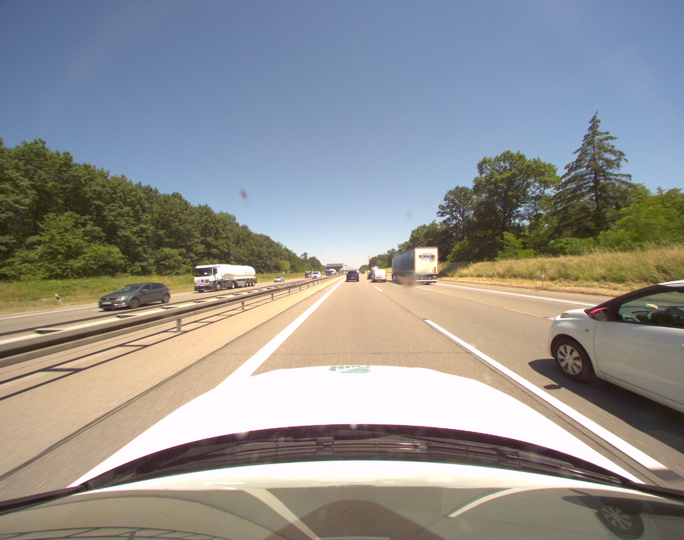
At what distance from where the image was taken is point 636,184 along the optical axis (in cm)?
2847

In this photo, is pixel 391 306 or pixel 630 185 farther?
pixel 630 185

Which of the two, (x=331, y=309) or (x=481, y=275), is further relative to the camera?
(x=481, y=275)

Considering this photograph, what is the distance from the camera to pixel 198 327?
7.48 metres

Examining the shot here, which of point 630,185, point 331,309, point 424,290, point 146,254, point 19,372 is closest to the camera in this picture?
point 19,372

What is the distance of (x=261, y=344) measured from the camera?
5525 mm

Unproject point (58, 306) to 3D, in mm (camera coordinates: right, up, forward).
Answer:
(-22922, -2971, 20322)

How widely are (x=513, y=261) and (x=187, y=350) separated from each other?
3183cm

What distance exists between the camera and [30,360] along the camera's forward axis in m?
3.39

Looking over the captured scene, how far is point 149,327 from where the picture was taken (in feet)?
17.6

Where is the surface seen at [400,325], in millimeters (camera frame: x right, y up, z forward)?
(1523, -1584, 7225)

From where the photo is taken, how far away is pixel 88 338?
413 centimetres

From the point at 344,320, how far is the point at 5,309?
25.6 m

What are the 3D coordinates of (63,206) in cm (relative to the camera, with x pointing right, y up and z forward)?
(-4025, 868, 3638)

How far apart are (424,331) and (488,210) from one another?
39.0 meters

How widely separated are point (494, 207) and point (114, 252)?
56.9 meters

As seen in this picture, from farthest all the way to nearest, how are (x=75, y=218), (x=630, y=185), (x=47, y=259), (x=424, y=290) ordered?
(x=75, y=218) > (x=47, y=259) > (x=630, y=185) > (x=424, y=290)

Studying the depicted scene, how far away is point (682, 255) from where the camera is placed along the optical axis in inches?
513

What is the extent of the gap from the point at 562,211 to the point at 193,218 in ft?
232

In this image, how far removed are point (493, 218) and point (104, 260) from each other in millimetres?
55419

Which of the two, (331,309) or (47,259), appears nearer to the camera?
(331,309)

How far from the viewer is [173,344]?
18.9 ft

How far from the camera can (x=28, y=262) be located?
30368 millimetres
